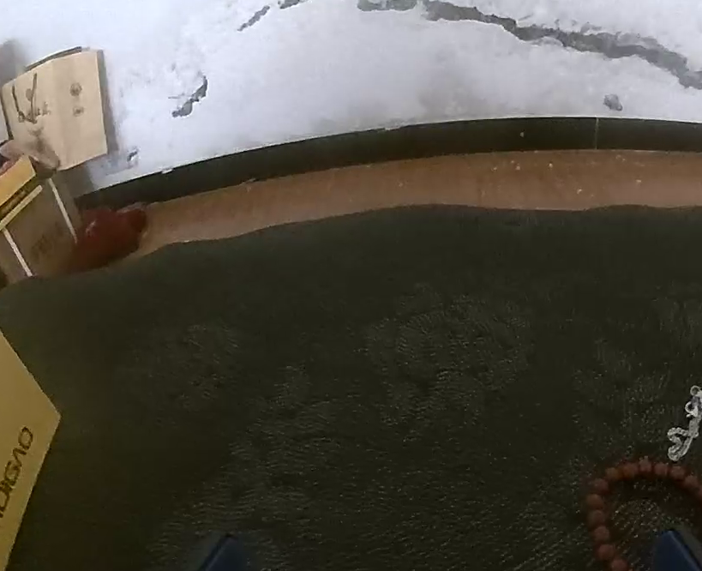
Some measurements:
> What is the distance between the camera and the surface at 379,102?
144.0 centimeters
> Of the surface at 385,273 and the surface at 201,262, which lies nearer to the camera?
The surface at 385,273
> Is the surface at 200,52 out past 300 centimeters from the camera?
No
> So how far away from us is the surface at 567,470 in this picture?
19.6 centimeters
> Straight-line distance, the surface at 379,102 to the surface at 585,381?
133.5 centimeters
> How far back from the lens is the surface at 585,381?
23.2 centimeters
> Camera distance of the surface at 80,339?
34.8 centimeters
